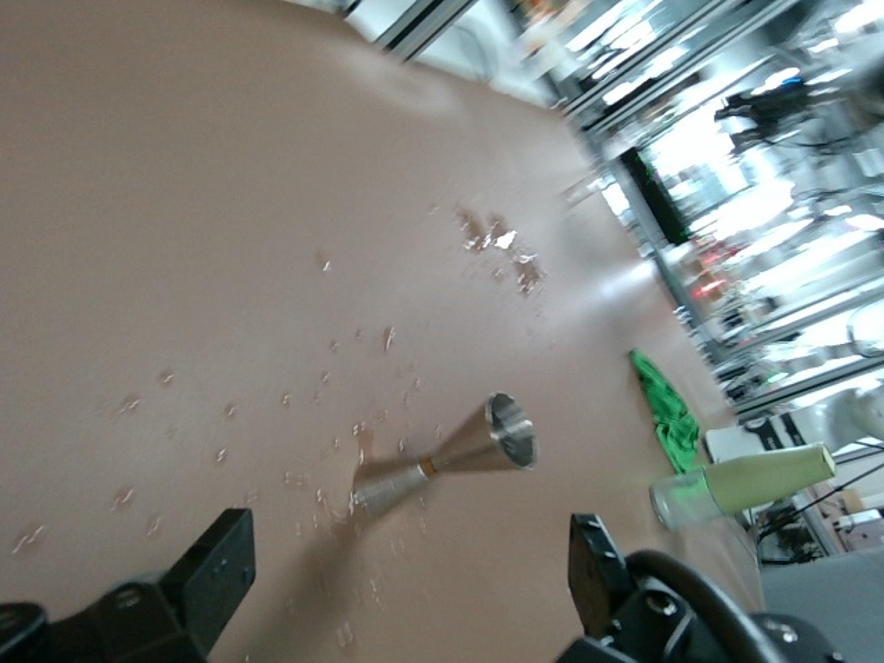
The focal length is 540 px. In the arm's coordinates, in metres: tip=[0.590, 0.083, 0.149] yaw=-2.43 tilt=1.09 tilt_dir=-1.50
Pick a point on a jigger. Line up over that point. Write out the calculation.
Jigger: pixel (495, 441)
Spot straight below the gripper: (179, 619)
Gap right in the picture ≈ 0.102 m
Gap up in the picture ≈ 0.091 m
Picture right, in the arm's axes = (cos(yaw), sin(yaw)) = (cos(-2.43), sin(-2.43)) = (-0.757, -0.653)
Picture up, in the arm's axes = (-sin(yaw), cos(yaw)) = (0.653, -0.757)
Move = gap right * picture right + gap up * picture up = 0.102 * (-0.757, -0.653) + 0.091 * (0.653, -0.757) = (-0.018, -0.135) m
Target = tip + move = (0.590, 0.083) + (-0.018, -0.135) = (0.572, -0.052) m
Length of the move = sqrt((-0.018)^2 + (-0.135)^2) = 0.136 m
Lined up already (within 0.02 m)? 0.136 >= 0.02, so no
